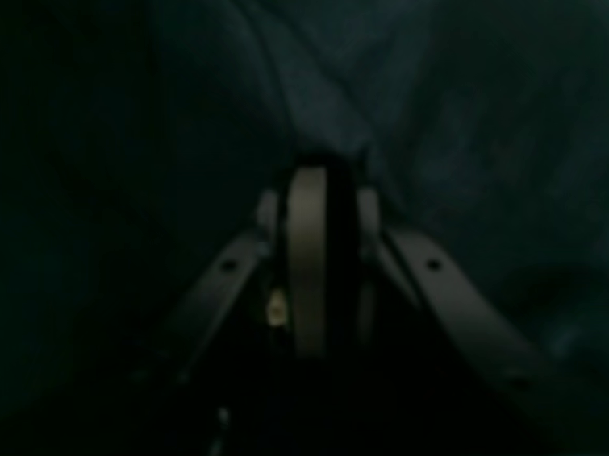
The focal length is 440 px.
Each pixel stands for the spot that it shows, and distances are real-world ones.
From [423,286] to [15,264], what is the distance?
139mm

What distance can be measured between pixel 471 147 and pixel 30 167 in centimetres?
14.1

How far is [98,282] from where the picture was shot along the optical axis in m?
0.152

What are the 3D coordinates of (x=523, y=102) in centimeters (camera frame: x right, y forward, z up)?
(6.6, 12.8, 3.8)

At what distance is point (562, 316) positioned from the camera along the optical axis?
0.131 metres

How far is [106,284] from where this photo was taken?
152 millimetres

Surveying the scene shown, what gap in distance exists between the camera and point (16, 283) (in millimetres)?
153

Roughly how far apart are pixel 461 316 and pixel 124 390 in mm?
49

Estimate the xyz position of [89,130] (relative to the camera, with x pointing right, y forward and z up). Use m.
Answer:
(-0.069, 0.147, 0.032)

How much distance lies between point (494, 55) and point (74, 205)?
0.462 ft

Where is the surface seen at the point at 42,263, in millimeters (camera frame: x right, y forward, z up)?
(-86, 151, -12)

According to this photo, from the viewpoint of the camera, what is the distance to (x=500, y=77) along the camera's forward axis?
0.128 metres

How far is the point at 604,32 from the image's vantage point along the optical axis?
0.123 meters

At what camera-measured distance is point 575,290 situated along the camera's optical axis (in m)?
0.131

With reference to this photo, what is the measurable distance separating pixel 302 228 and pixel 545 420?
0.203 ft

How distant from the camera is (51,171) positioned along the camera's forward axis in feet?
0.492

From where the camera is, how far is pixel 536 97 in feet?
0.416

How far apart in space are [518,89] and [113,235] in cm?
13.6
